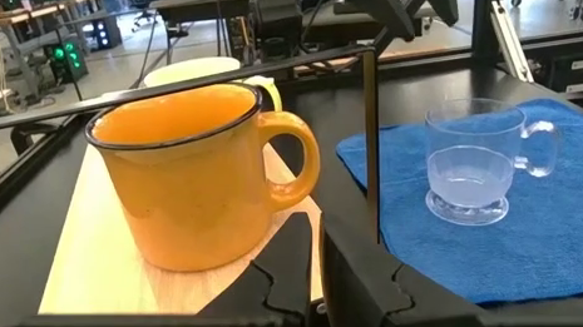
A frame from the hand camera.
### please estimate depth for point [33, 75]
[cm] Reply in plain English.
Around 349.7 cm.

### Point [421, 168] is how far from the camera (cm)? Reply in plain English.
Estimated at 41.4 cm.

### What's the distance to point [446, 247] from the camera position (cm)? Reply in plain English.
About 31.1 cm.

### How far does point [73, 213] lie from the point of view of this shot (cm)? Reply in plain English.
I'd estimate 33.4 cm.

